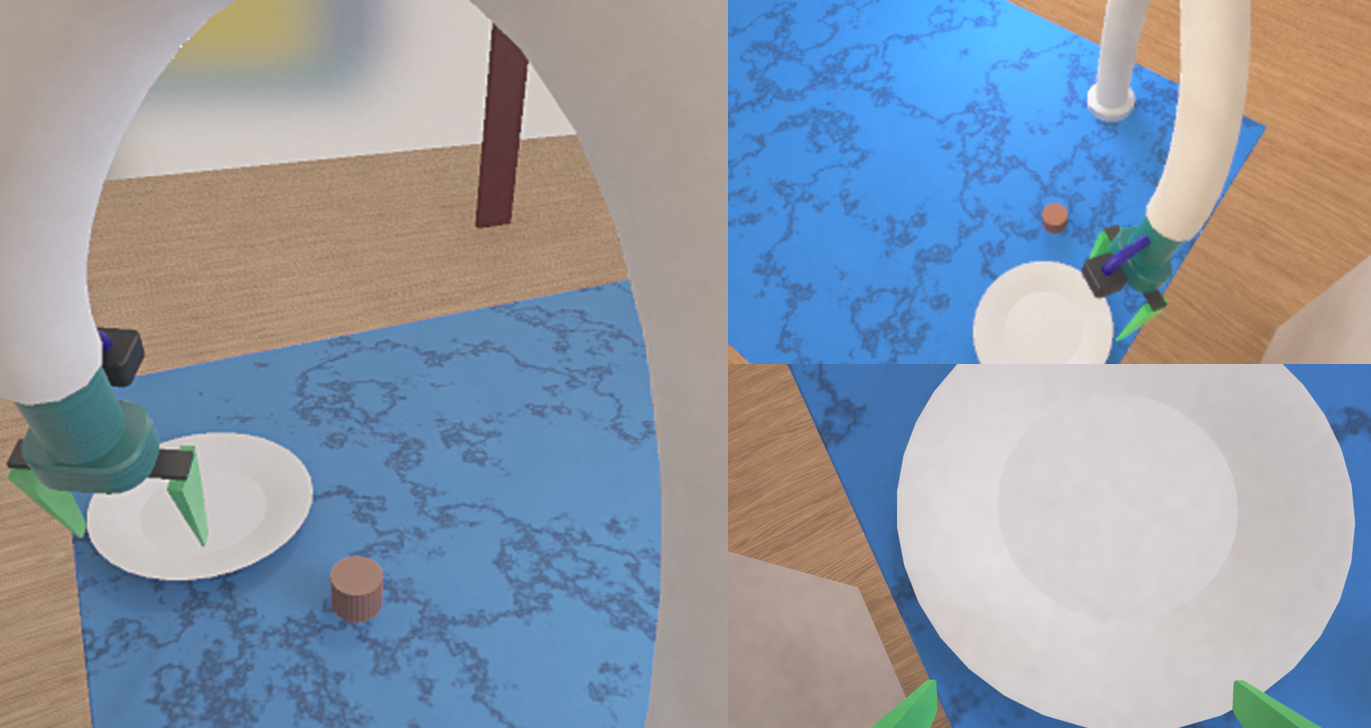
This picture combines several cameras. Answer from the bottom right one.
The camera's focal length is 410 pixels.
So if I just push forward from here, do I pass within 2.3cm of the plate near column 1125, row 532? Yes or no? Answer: No
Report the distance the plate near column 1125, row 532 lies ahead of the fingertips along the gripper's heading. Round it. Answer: Estimated 0.06m.
